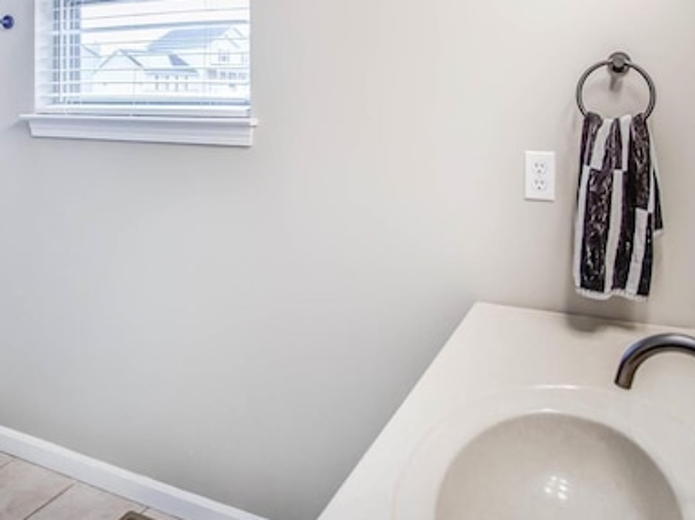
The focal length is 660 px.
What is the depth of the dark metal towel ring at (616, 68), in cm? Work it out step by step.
Edges: (575, 91), (656, 91)
Physical span ~ 18.9 cm
Apparent span = 656 - 575 = 81 px
Depth = focal length * physical span / apparent span = 660 * 18.9 / 81 = 154.0 cm
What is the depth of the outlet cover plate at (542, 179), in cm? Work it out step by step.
Edges: (540, 150), (539, 201)
Physical span ~ 12.7 cm
Apparent span = sqrt((540 - 539)**2 + (201 - 150)**2) = 51 px
Depth = focal length * physical span / apparent span = 660 * 12.7 / 51 = 164.4 cm
